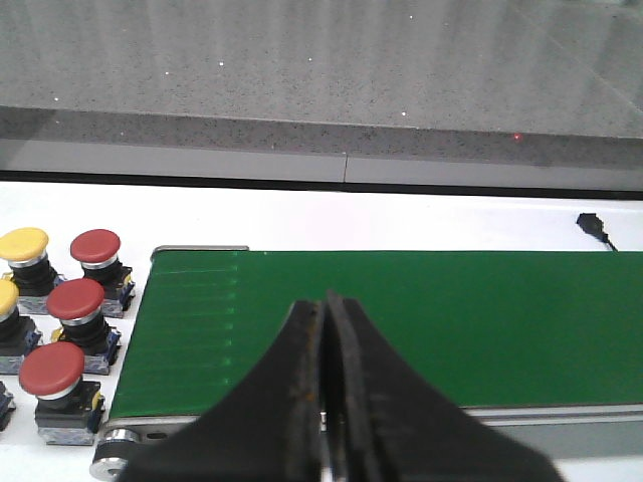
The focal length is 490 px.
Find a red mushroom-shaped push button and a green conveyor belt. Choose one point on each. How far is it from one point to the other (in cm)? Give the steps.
Red mushroom-shaped push button: pixel (52, 371), depth ≈ 31.2 cm
Green conveyor belt: pixel (503, 328), depth ≈ 37.1 cm
Gap in the image plane ≈ 30.5 cm
Depth gap = 37.1 - 31.2 = 5.9 cm
Distance = sqrt(gap in the image plane^2 + depth gap^2) = sqrt(30.5^2 + 5.9^2) = 31.1 cm
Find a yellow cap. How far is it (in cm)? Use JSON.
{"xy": [25, 243], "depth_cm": 40.0}
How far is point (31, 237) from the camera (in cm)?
40.5
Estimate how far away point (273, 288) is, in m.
0.388
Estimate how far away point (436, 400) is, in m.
0.070
